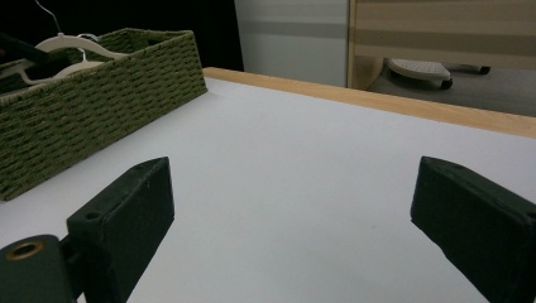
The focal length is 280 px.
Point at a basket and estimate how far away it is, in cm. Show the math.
Location: (66, 118)
Endpoints: (73, 75), (111, 143)
Size in the image = sqrt((111 - 73)**2 + (143 - 75)**2) = 78 px
Physical size ~ 11.5 cm
Depth = focal length * physical size / size in the image = 280 * 11.5 / 78 = 41.3 cm
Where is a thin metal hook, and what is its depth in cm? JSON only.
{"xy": [54, 15], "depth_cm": 93.4}
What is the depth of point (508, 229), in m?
0.063
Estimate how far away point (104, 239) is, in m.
0.060
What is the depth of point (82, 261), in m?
0.061
